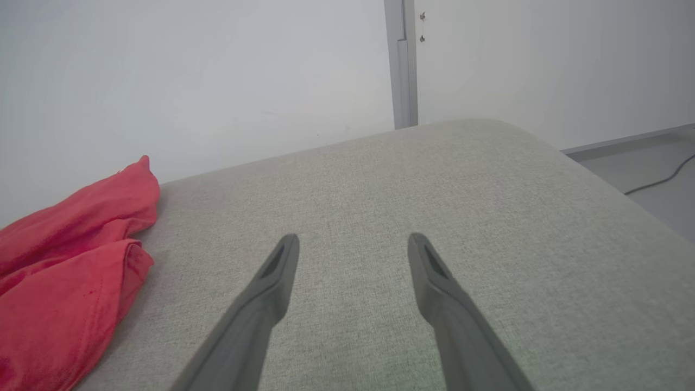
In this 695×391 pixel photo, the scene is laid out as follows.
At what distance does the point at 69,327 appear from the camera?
0.169m

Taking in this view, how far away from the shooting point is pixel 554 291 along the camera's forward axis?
6.70 inches

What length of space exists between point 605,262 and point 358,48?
47.6cm

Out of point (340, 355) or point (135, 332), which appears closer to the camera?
point (340, 355)

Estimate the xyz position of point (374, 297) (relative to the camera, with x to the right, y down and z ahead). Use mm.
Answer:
(20, 73, 187)

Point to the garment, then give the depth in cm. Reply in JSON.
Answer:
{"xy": [65, 282], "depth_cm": 18.2}

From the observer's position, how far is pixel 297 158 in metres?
0.373

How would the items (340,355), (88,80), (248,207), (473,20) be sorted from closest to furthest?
(340,355)
(248,207)
(88,80)
(473,20)

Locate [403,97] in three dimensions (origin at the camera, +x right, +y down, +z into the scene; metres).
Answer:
(0.125, -0.211, 0.587)

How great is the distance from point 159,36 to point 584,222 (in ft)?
2.038

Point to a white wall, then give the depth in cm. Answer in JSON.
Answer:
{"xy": [190, 81], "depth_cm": 47.7}

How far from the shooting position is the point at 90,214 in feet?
0.803

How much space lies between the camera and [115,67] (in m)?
0.444

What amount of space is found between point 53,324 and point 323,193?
9.06 inches

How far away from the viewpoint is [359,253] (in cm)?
21.8

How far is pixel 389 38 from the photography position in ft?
1.650

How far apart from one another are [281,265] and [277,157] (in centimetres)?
31.7

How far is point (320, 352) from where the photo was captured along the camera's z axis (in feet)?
0.544

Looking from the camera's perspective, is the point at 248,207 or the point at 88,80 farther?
the point at 88,80
